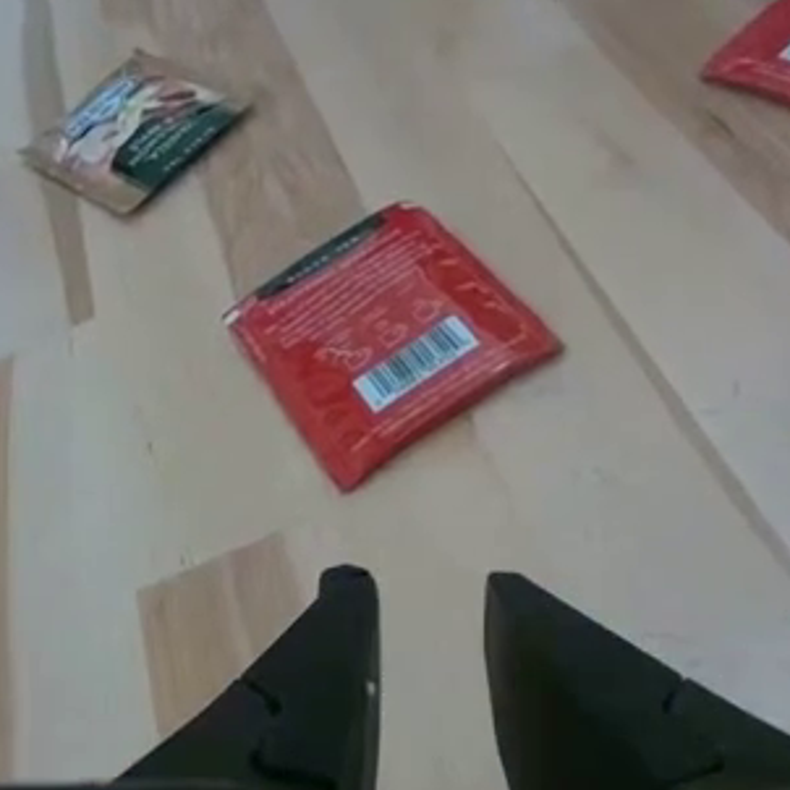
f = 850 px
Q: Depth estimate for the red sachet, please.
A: 21.6 centimeters
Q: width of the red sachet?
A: 6.4 centimeters
